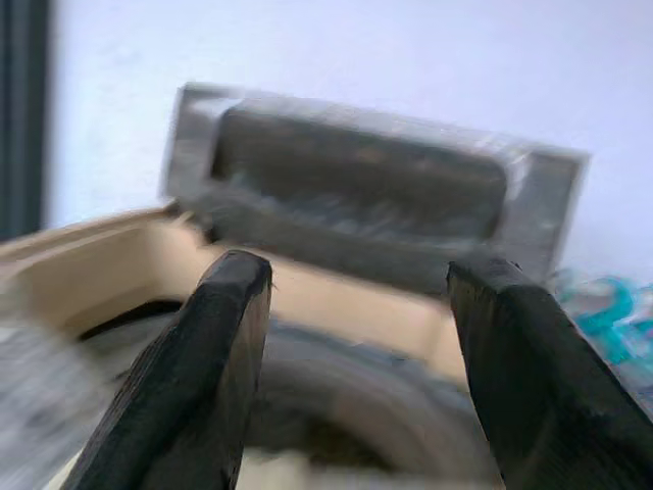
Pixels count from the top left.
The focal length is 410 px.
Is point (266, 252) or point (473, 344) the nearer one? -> point (473, 344)
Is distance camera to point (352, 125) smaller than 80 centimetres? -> yes
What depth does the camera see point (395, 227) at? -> approx. 45.0 centimetres
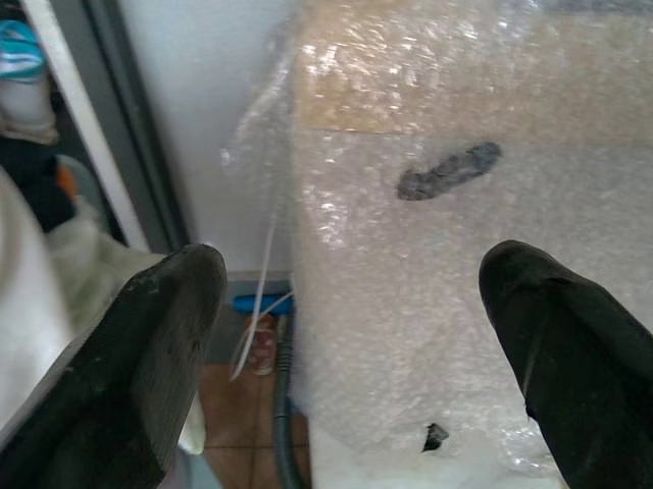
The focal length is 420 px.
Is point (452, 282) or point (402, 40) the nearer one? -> point (402, 40)
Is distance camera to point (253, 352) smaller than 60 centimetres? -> no
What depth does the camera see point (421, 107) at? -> approx. 20.2 centimetres
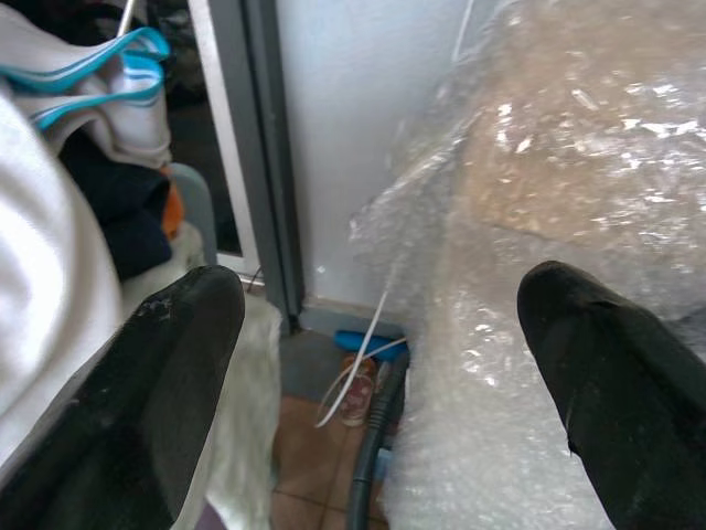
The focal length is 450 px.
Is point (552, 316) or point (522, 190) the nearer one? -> point (552, 316)
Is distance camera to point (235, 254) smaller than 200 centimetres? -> yes
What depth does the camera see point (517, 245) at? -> approx. 15.6 centimetres
